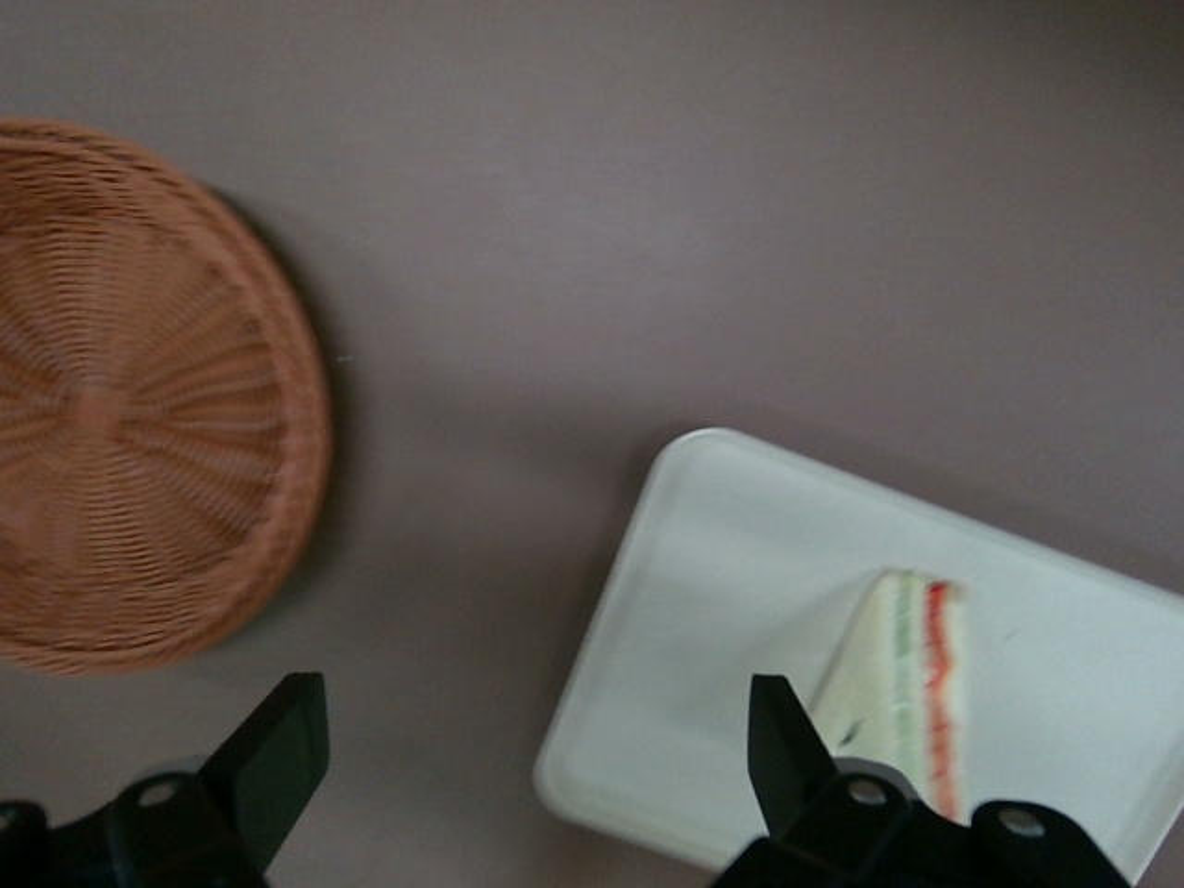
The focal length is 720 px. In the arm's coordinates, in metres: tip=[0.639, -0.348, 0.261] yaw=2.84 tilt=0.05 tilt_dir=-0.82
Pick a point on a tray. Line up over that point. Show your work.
Tray: pixel (740, 592)
Spot straight below the gripper: (594, 479)
Offset right in the picture ≈ 0.088 m
Offset up in the picture ≈ -0.070 m
Picture right, in the arm's axes = (cos(yaw), sin(yaw)) = (cos(2.84), sin(2.84)) = (-0.955, 0.297)
Picture up, in the arm's axes = (-sin(yaw), cos(yaw)) = (-0.297, -0.955)
Move = offset right × picture right + offset up × picture up = 0.088 × (-0.955, 0.297) + (-0.070) × (-0.297, -0.955) = (-0.063, 0.093) m
New position = tip + move = (0.639, -0.348) + (-0.063, 0.093) = (0.576, -0.255) m
Distance to move = √((-0.063)² + 0.093²) = 0.112 m
Lined up to begin with (within 0.02 m)? 0.112 ≥ 0.02, so no
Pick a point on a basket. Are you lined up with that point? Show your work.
Basket: pixel (130, 409)
Spot straight below the gripper: (594, 479)
Offset right in the picture ≈ -0.267 m
Offset up in the picture ≈ 0.045 m
Picture right, in the arm's axes = (cos(yaw), sin(yaw)) = (cos(2.84), sin(2.84)) = (-0.955, 0.297)
Picture up, in the arm's axes = (-sin(yaw), cos(yaw)) = (-0.297, -0.955)
Move = offset right × picture right + offset up × picture up = -0.267 × (-0.955, 0.297) + 0.045 × (-0.297, -0.955) = (0.242, -0.122) m
New position = tip + move = (0.639, -0.348) + (0.242, -0.122) = (0.881, -0.470) m
Distance to move = √(0.242² + (-0.122)²) = 0.271 m
Lined up (within 0.02 m)? 0.271 ≥ 0.02, so no
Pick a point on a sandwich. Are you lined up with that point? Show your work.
Sandwich: pixel (905, 674)
Spot straight below the gripper: (594, 479)
Offset right in the picture ≈ 0.169 m
Offset up in the picture ≈ -0.098 m
Picture right, in the arm's axes = (cos(yaw), sin(yaw)) = (cos(2.84), sin(2.84)) = (-0.955, 0.297)
Picture up, in the arm's axes = (-sin(yaw), cos(yaw)) = (-0.297, -0.955)
Move = offset right × picture right + offset up × picture up = 0.169 × (-0.955, 0.297) + (-0.098) × (-0.297, -0.955) = (-0.132, 0.144) m
New position = tip + move = (0.639, -0.348) + (-0.132, 0.144) = (0.507, -0.204) m
Distance to move = √((-0.132)² + 0.144²) = 0.195 m
Lined up (within 0.02 m)? 0.195 ≥ 0.02, so no
